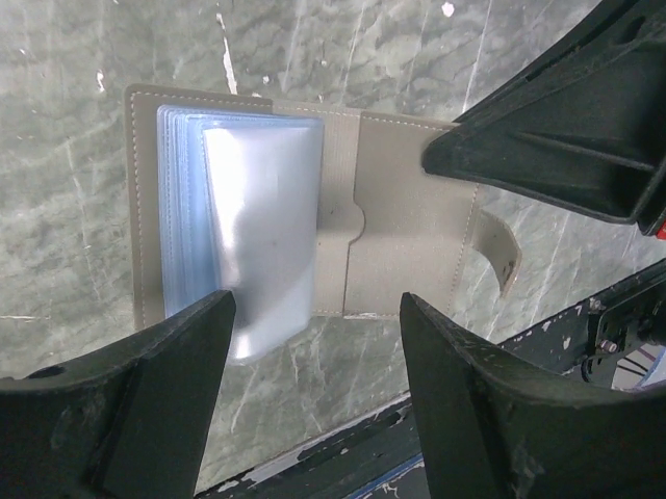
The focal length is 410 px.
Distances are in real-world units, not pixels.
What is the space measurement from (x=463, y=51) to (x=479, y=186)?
3.17 inches

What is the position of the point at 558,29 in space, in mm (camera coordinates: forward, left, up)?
(243, -136, 134)

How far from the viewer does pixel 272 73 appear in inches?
6.89

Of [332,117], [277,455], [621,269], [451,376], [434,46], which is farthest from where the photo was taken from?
[621,269]

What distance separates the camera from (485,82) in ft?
0.752

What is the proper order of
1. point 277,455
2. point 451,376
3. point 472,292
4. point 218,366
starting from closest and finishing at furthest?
point 451,376, point 218,366, point 277,455, point 472,292

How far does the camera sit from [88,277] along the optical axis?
6.49 inches

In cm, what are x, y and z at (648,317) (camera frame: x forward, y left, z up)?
(37.8, -29.7, -6.1)

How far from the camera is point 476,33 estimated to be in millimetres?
217

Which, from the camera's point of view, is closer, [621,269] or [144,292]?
[144,292]

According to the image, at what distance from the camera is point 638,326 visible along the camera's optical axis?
0.373 metres

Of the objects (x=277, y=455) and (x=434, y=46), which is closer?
(x=434, y=46)

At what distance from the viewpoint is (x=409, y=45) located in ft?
0.659

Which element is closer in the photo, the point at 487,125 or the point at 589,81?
the point at 589,81

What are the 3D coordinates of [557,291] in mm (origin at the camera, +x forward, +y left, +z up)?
(322, -180, -31)

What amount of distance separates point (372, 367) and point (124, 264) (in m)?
0.154

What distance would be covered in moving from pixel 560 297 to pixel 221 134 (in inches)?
11.79

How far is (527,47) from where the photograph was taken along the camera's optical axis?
0.236 m

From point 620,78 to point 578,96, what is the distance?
0.040ft

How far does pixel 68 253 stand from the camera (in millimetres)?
159

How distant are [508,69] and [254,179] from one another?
0.569 ft

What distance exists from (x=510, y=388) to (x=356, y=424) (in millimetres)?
212

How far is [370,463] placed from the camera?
278 millimetres
